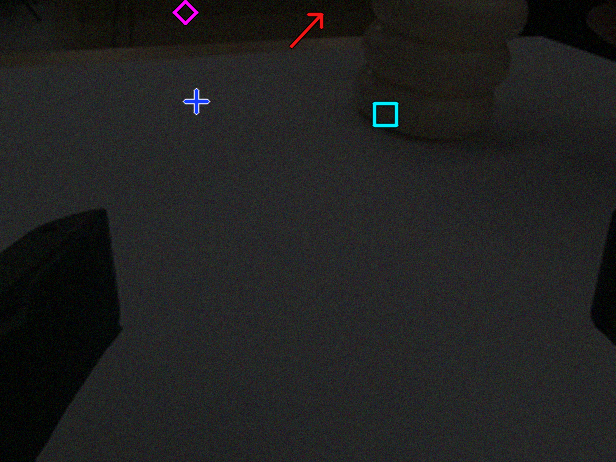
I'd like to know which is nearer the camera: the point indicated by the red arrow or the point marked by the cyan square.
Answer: The point marked by the cyan square
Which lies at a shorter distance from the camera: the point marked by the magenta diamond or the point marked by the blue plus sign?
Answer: The point marked by the blue plus sign
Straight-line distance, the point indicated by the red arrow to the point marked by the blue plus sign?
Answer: 1.490 m
